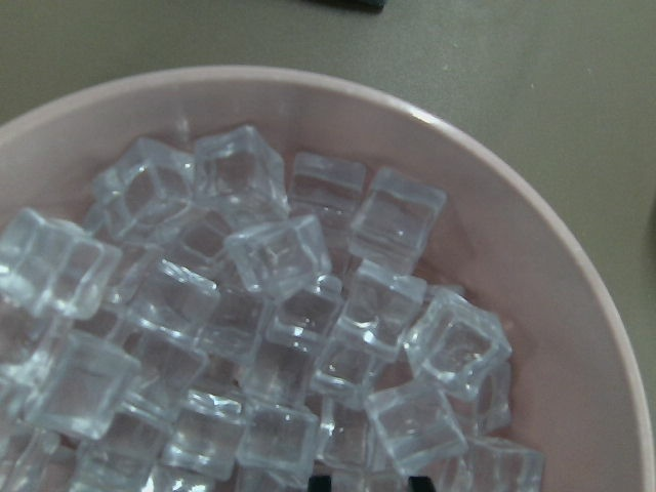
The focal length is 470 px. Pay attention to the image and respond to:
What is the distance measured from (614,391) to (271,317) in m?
0.100

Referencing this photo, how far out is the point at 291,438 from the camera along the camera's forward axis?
0.516ft

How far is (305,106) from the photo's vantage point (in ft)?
0.403

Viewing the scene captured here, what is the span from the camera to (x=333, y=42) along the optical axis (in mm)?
223

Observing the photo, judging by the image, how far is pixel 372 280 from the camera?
14.9 centimetres

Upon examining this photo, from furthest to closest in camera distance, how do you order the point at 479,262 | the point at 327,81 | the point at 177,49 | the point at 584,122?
the point at 584,122, the point at 177,49, the point at 479,262, the point at 327,81

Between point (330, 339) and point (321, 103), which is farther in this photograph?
point (330, 339)

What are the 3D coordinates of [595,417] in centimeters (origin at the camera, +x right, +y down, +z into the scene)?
(7.5, 4.9, 13.4)

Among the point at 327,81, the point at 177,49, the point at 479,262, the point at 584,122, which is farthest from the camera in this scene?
the point at 584,122

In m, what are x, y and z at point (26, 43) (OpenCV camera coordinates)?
(-0.129, -0.085, 0.200)

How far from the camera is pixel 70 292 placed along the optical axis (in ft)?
0.432

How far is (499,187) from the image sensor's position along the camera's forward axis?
126mm

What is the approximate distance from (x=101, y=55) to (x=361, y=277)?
0.153 metres

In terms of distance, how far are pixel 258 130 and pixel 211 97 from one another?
0.016 metres

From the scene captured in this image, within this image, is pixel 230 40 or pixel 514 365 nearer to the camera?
pixel 514 365

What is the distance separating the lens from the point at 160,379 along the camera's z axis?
14.9cm

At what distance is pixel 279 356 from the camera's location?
156 mm

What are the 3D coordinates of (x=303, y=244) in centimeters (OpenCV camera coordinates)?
(-0.8, 0.0, 14.8)

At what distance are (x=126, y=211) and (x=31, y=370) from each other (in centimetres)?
5.1

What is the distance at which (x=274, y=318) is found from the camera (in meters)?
0.153

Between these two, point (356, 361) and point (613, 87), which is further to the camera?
point (613, 87)

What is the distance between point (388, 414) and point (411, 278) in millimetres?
45

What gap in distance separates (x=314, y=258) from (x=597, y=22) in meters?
0.214
